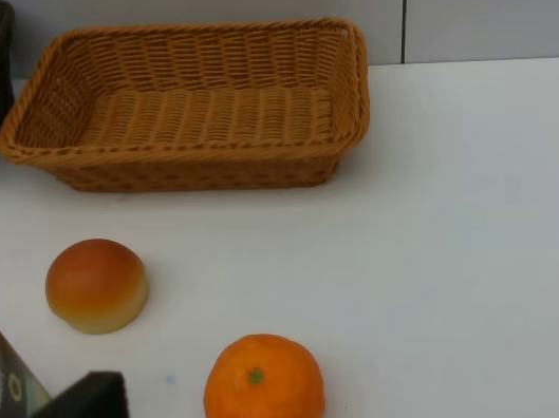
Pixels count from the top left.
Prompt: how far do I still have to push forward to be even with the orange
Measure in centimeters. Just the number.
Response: 20.3

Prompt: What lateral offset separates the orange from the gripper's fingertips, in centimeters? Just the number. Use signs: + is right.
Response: -3.8

